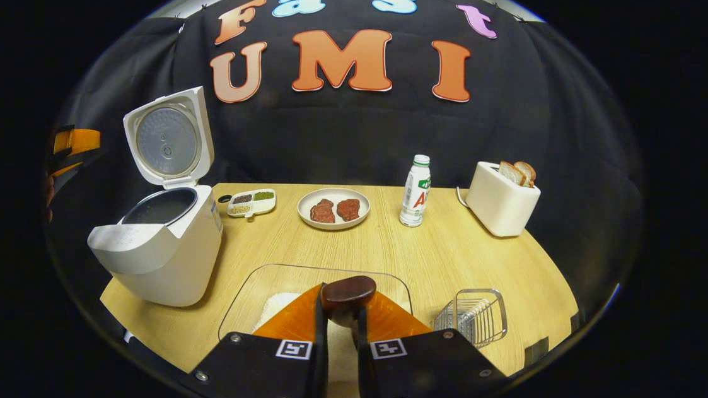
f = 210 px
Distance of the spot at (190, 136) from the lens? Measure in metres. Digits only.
0.295

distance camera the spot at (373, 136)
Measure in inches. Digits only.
28.6

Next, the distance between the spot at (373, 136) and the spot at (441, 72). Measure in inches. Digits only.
16.0

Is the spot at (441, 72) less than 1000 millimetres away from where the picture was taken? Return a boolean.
true

